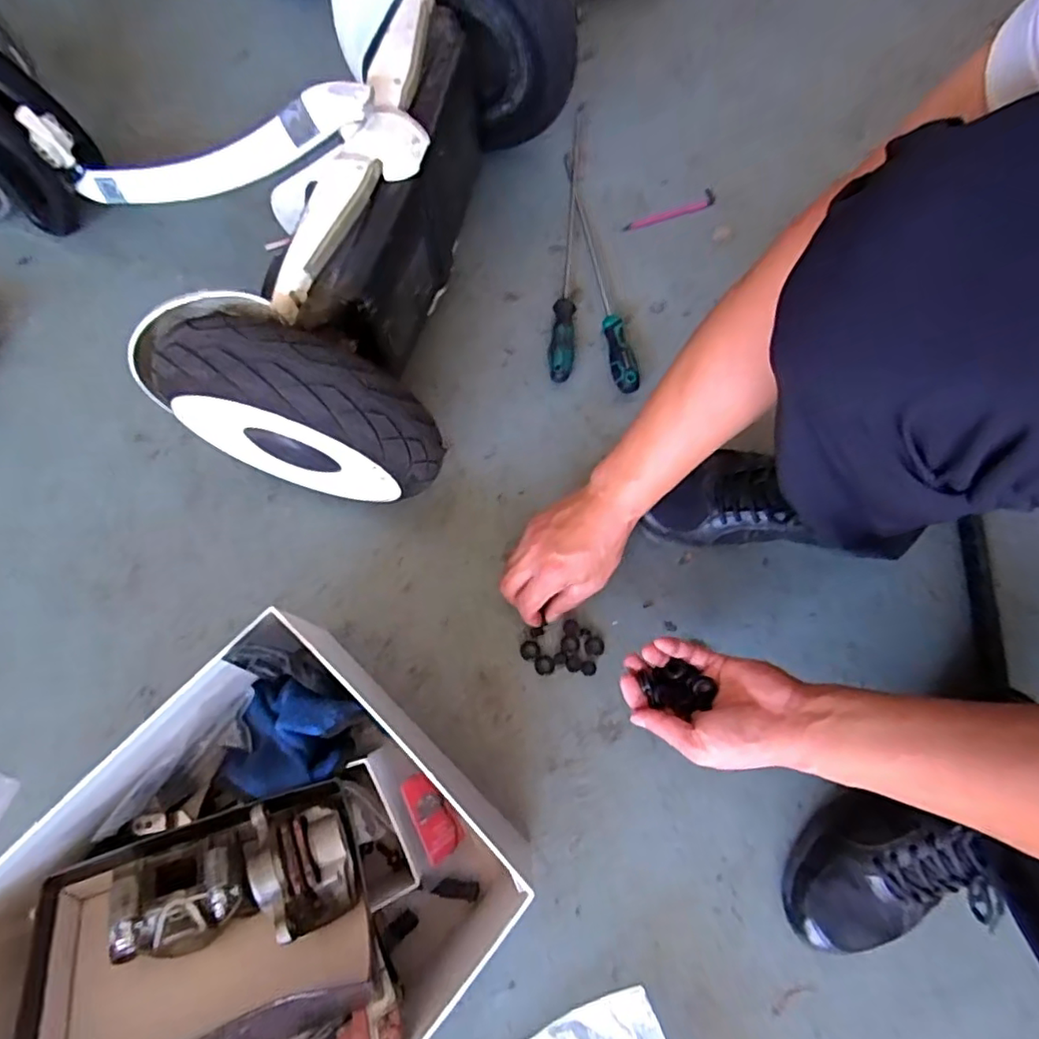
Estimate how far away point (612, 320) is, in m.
0.730
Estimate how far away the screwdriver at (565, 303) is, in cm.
75.2
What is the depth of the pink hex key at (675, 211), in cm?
78.1
